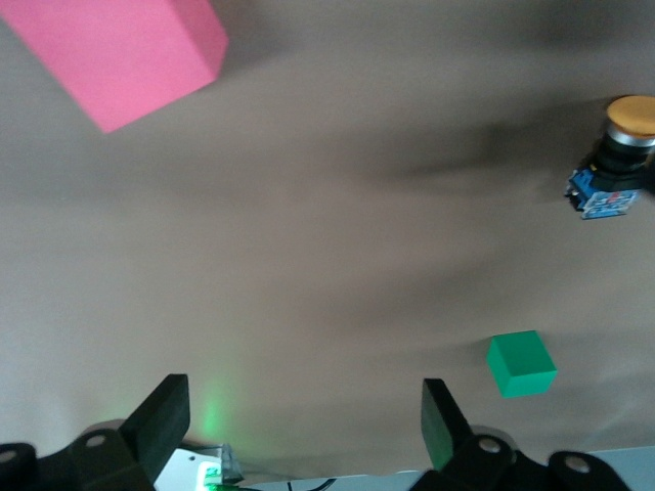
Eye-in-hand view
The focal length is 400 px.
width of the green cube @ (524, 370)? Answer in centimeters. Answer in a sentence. For the green cube @ (524, 370), the width is 6.4 cm.
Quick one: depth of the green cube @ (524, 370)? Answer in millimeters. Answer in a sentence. The camera sees the green cube @ (524, 370) at a depth of 407 mm.
